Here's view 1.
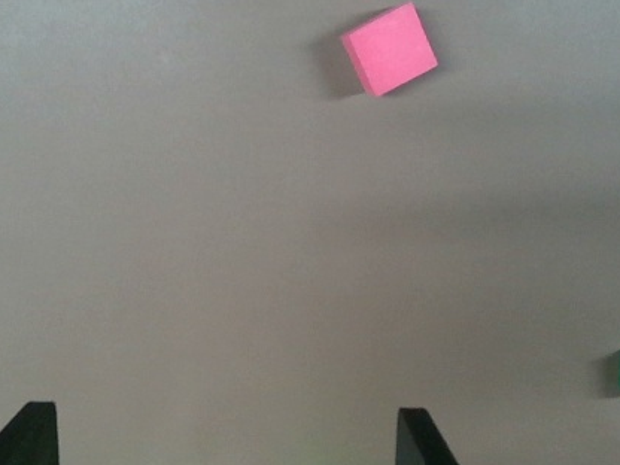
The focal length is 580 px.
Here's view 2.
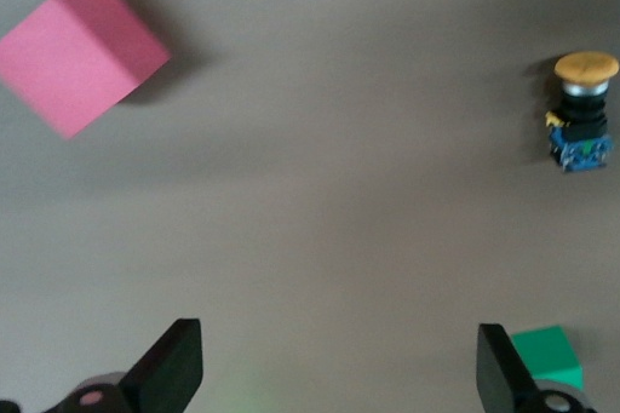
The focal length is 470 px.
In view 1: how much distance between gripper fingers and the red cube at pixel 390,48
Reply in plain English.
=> About 40.9 cm from the red cube at pixel 390,48.
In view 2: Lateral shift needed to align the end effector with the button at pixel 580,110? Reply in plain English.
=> I'd say 15.4 cm to the right.
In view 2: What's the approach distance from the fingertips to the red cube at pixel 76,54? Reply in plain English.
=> Around 9.6 cm to go.
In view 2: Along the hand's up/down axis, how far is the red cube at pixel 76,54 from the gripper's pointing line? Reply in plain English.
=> Just 11.7 cm up.
